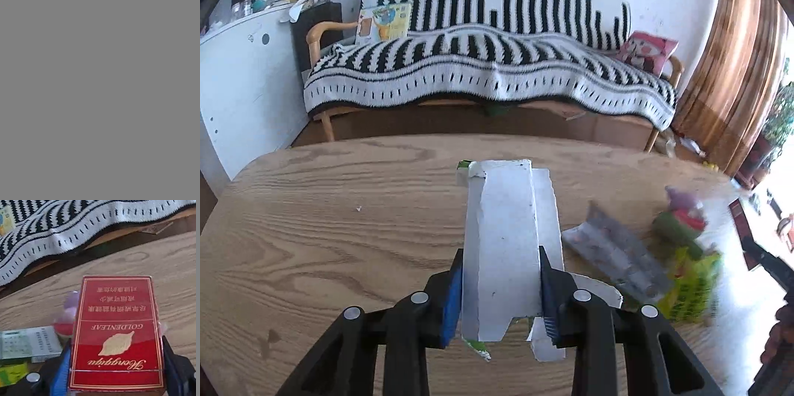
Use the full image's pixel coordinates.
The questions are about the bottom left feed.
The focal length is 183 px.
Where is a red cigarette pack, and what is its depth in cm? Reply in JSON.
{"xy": [116, 331], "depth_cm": 12.6}
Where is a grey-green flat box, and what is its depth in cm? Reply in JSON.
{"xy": [17, 346], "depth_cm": 18.0}
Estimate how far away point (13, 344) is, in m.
0.18
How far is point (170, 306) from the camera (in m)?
0.20
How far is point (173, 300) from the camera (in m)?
0.21
